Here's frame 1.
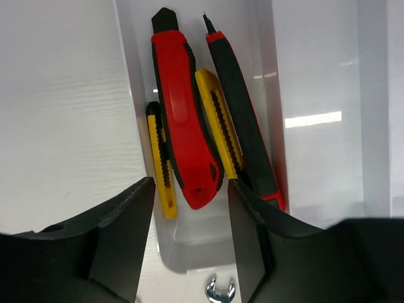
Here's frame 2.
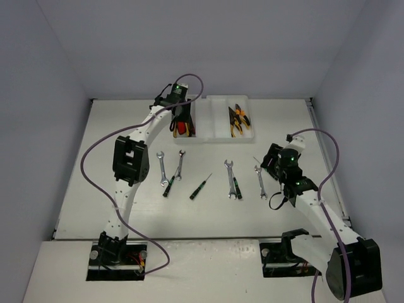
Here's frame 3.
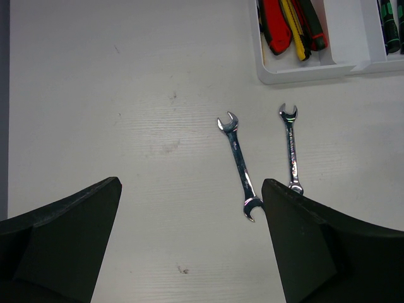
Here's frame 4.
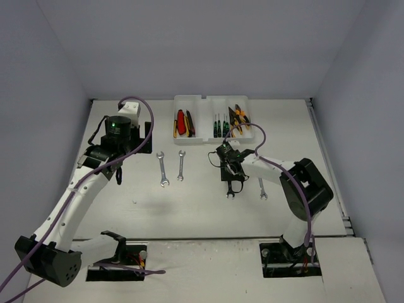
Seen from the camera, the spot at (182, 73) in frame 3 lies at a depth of 407 millimeters.
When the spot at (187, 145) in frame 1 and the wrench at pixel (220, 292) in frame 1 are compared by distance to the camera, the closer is the spot at (187, 145) in frame 1.
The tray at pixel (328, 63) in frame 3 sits 371 millimeters from the camera.
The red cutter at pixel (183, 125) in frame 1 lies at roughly 189 millimeters from the camera.
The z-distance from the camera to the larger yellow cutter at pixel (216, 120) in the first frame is 188 millimeters.
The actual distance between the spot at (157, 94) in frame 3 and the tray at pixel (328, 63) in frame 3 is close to 269 millimeters.
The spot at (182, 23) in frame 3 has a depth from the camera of 418 millimeters.
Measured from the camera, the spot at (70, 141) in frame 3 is 404 millimeters away.
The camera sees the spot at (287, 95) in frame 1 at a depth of 201 millimeters.
